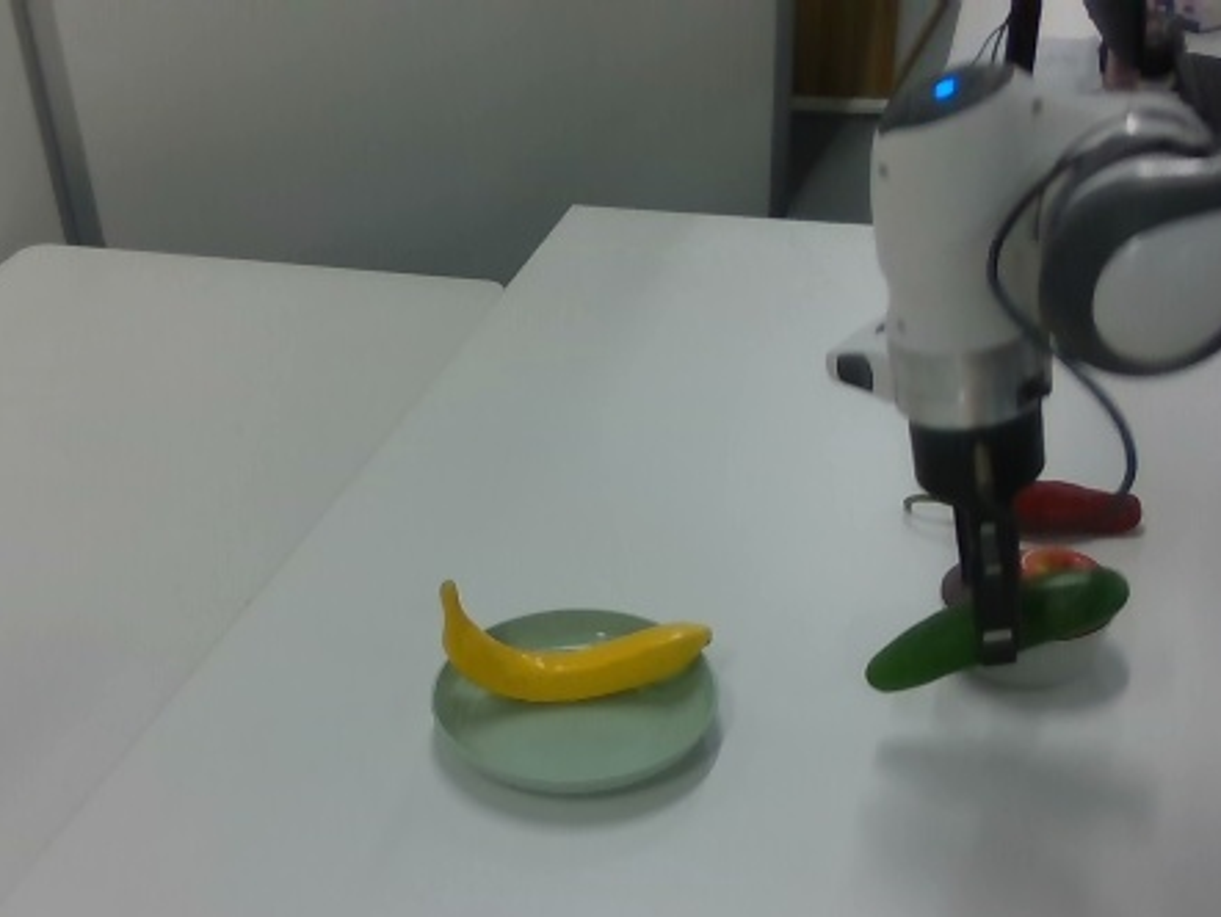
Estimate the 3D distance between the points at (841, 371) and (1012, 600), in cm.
17.0
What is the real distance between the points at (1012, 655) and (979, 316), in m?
0.24
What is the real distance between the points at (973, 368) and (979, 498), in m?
0.09
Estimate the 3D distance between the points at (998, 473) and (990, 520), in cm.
3.1
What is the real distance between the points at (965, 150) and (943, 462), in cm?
18.7
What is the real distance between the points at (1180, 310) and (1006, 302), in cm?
12.5
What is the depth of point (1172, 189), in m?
0.78
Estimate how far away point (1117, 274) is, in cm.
79.1
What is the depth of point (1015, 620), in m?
1.00
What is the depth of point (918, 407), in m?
0.95
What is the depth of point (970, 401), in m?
0.93
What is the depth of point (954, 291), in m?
0.90
